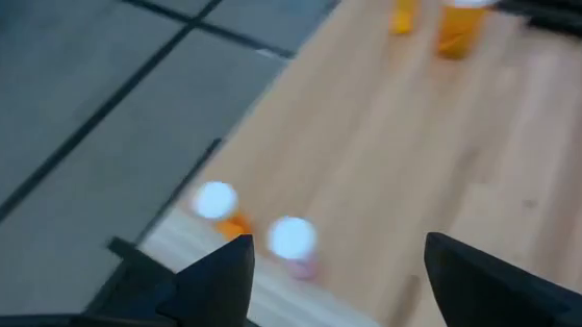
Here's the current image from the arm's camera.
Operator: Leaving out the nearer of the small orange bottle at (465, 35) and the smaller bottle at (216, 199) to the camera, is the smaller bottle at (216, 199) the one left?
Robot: no
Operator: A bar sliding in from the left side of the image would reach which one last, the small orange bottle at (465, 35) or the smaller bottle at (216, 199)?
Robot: the small orange bottle
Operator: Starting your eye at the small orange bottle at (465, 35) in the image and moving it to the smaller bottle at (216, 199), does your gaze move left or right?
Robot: left
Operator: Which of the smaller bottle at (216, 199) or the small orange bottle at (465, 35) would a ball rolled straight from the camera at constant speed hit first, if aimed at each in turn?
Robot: the smaller bottle
